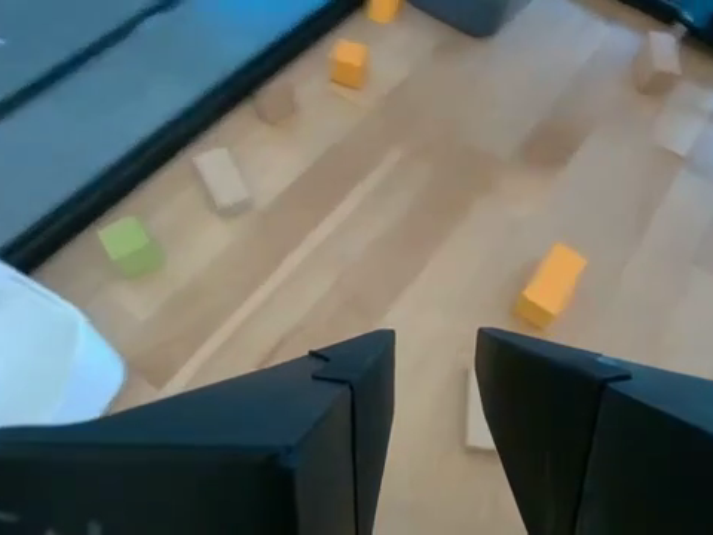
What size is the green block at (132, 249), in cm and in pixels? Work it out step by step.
Real size ≈ 4.4 cm
Edge pixels: (112, 224), (149, 270)
Size in the image = √((149 − 112)² + (270 − 224)²) = 59 px
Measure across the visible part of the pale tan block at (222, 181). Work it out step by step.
Real size ≈ 3.0 cm
Edge pixels: (208, 189), (240, 173)
Size in the image = √((240 − 208)² + (189 − 173)²) = 36 px
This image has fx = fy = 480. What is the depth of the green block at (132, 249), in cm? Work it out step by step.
Depth = focal length × real size ÷ size in the image = 480 × 4.4 ÷ 59 = 35.8 cm
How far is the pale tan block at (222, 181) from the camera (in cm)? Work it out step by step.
Depth = focal length × real size ÷ size in the image = 480 × 3.0 ÷ 36 = 40.0 cm
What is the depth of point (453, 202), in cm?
43.4
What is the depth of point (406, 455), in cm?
33.2
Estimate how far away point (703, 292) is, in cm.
41.0
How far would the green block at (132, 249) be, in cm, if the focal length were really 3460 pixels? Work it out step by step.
Depth = focal length × real size ÷ size in the image = 3460 × 4.4 ÷ 59 = 258.0 cm
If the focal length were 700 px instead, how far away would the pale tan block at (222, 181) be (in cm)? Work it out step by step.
Depth = focal length × real size ÷ size in the image = 700 × 3.0 ÷ 36 = 58.3 cm
